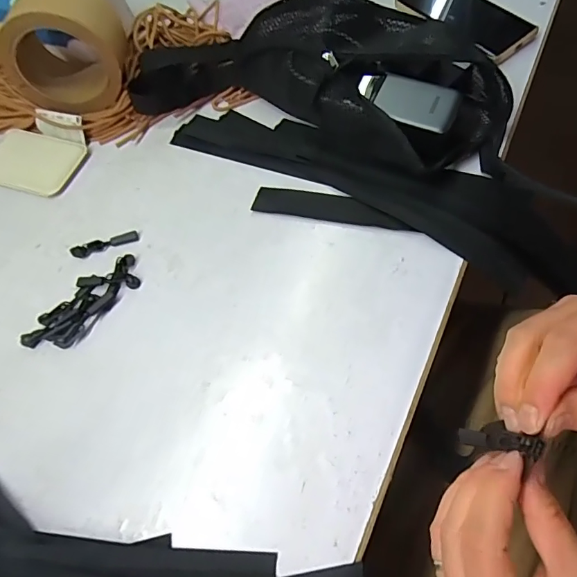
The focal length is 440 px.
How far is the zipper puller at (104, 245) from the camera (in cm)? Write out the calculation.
Endpoints: (71, 254), (139, 234)
Actual span ≈ 6.6 cm
Apparent span = √((139 − 71)² + (254 − 234)²) = 71 px
Distance = focal length × actual span ÷ apparent span = 440 × 6.6 ÷ 71 = 40.9 cm
